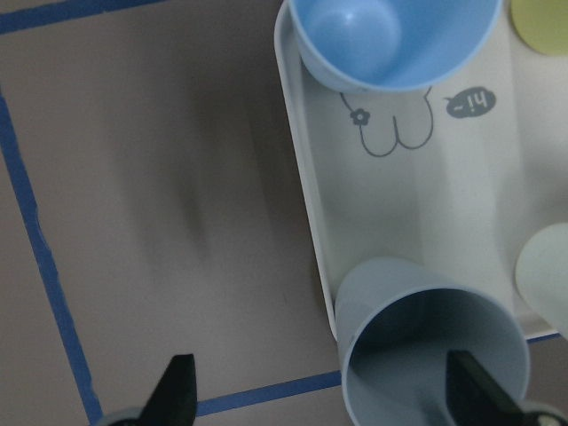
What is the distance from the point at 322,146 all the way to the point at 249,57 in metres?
0.061

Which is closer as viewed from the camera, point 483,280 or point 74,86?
point 74,86

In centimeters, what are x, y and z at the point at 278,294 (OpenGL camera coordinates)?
(-0.6, -4.8, -24.1)

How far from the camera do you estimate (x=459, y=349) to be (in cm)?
21.5

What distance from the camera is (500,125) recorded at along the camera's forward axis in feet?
0.756

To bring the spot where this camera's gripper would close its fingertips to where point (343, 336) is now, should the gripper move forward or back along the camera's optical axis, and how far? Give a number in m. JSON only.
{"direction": "forward", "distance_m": 0.027}

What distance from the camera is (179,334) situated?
0.798 feet

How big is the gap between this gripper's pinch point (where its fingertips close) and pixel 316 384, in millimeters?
102

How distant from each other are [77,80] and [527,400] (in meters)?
0.325

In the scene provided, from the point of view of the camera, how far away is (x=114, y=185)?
0.746ft

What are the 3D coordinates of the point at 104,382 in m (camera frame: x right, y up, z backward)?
(-0.110, -0.102, -0.246)

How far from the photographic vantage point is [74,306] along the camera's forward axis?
237mm

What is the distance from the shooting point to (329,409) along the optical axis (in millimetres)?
255

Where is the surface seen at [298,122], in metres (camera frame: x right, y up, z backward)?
(0.006, 0.050, -0.225)

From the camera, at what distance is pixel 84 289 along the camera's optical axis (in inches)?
9.29

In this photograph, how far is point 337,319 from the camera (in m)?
0.211

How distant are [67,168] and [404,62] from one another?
0.613 ft

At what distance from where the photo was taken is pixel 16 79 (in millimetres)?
216

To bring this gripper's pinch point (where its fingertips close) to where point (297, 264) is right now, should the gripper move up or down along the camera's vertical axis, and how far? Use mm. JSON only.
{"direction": "up", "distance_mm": 28}

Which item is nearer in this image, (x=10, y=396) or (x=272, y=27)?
(x=272, y=27)

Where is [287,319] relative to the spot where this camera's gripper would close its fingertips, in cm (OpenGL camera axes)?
(-1.2, -0.5, -8.4)

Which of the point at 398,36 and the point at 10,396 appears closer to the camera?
the point at 398,36

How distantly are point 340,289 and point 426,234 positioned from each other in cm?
6.0

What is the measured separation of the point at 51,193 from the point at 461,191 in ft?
0.758

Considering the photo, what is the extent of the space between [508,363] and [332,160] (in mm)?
133
